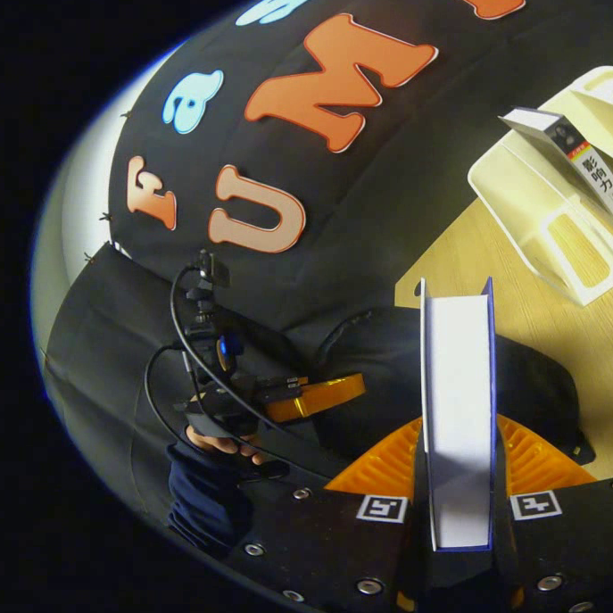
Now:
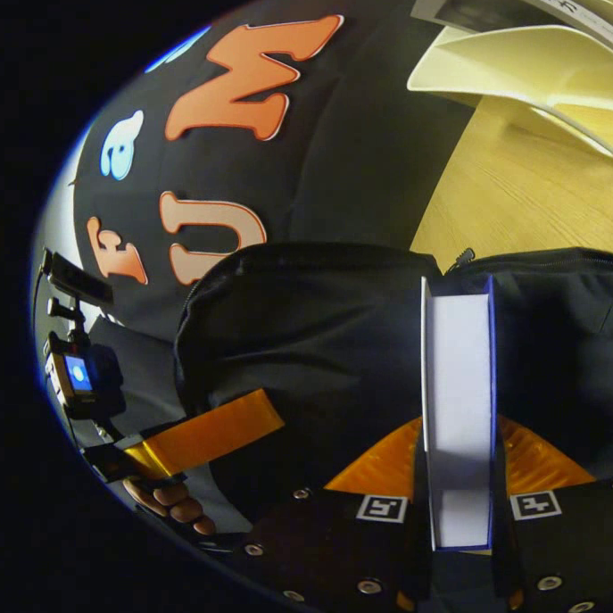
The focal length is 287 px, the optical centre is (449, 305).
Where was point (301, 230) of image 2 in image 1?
[332, 230]
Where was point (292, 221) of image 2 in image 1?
[329, 221]
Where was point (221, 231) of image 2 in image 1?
[267, 211]
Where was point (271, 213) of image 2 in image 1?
[315, 210]
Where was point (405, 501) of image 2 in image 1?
on the gripper
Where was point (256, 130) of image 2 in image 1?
[329, 141]
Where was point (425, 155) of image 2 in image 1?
[454, 200]
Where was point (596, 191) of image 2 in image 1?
[552, 297]
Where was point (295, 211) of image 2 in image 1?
[336, 214]
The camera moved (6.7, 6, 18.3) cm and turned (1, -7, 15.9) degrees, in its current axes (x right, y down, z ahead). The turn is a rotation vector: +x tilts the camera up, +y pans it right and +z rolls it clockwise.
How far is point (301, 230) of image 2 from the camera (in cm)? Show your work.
Same point in image 1: (332, 230)
Lens distortion: too large to triangulate
Depth ~ 59.0 cm
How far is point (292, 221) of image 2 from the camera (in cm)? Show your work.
Same point in image 1: (329, 221)
Lens distortion: too large to triangulate
Depth ~ 56.1 cm
